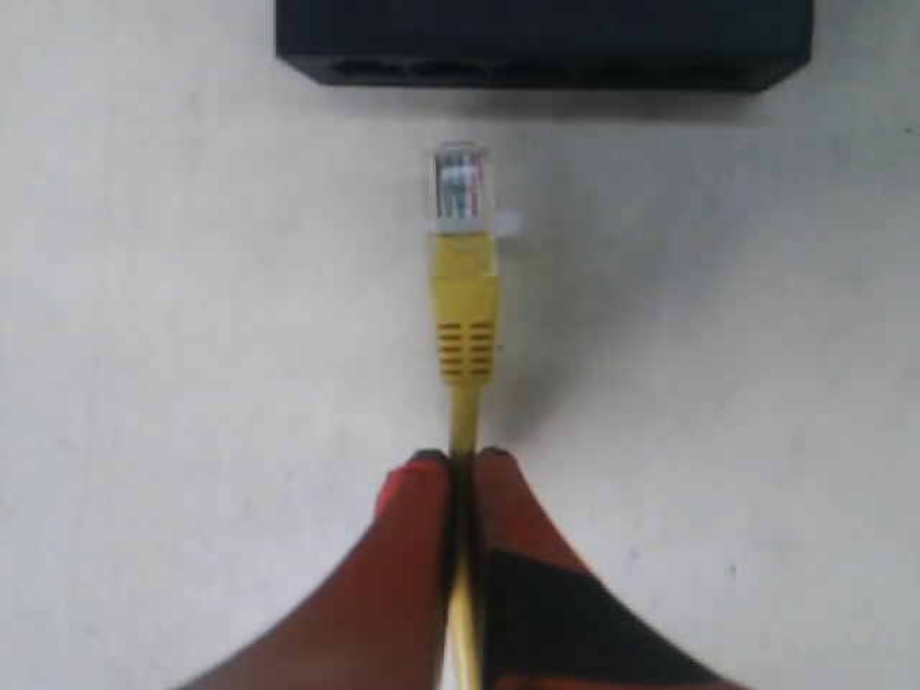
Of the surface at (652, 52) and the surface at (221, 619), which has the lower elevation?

the surface at (221, 619)

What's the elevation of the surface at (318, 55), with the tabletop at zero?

2.4cm

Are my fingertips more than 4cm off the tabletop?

no

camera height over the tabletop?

13.5cm

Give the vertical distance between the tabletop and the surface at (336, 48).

2.4cm

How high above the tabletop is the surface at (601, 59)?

2.3cm

